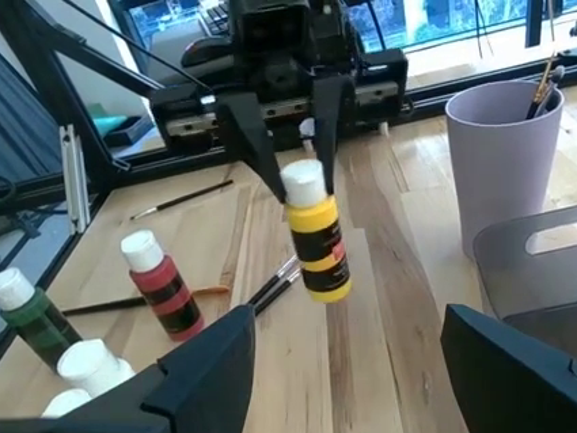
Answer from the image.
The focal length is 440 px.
### Toward which side of the frame must the red bottle at (156,277) be moved to get to the green bottle at (31,314)? Say left or right.
left

### The yellow-labelled bottle at (312,211): which way does the red bottle at (156,277) have to move to get there, right or left?
right

### Going by the picture alone, is the yellow-labelled bottle at (312,211) up or down from the white cap at (8,287)? One word.
up

### If the robot picked up the white cap at (8,287), which horizontal direction would it need to carry it to reach the red bottle at (156,277)?
right

### To reach the yellow-labelled bottle at (312,211), which vertical direction in the picture must the green bottle at (31,314) travel?
up

